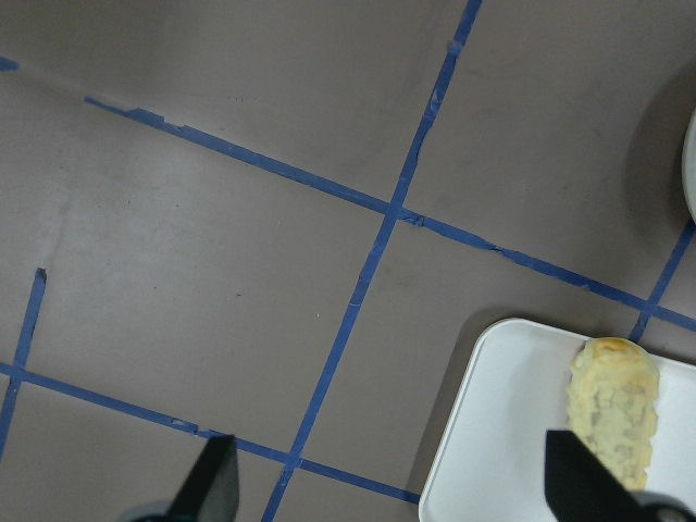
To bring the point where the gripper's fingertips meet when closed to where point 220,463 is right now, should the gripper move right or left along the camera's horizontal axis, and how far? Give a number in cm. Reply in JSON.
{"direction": "left", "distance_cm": 4.5}

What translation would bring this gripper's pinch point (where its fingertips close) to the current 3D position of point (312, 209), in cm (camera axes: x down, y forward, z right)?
(-9.9, 24.2, -4.2)

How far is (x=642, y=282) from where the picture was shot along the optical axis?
1.397ft

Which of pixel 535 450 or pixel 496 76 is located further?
pixel 535 450

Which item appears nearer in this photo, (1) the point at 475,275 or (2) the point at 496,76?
(2) the point at 496,76

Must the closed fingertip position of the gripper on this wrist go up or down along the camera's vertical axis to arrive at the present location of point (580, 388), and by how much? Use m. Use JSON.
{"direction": "down", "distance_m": 0.044}

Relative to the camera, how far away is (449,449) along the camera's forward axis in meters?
0.449

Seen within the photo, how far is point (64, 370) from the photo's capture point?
42.2 centimetres

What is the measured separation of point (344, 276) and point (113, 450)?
0.253 meters

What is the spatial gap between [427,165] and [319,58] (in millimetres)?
116

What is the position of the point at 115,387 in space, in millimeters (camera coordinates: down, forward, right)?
(107, 427, -198)

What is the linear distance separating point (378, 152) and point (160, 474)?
0.337 meters

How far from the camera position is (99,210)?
15.56 inches

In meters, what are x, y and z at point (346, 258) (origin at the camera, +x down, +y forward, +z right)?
(-0.002, 0.411, -0.003)

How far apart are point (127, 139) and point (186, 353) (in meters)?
0.177

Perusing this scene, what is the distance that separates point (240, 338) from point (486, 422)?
0.226 meters

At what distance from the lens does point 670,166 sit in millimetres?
406

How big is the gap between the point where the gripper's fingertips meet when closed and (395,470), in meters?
0.322

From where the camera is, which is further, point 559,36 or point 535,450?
point 535,450

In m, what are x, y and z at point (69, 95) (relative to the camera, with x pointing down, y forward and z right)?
(-0.124, 0.376, -0.210)

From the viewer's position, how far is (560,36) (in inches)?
15.04

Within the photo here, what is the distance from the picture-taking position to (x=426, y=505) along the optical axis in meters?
0.459

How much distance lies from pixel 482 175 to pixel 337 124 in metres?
0.121

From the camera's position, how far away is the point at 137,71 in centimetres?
37.5

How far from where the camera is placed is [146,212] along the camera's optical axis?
39.7 cm
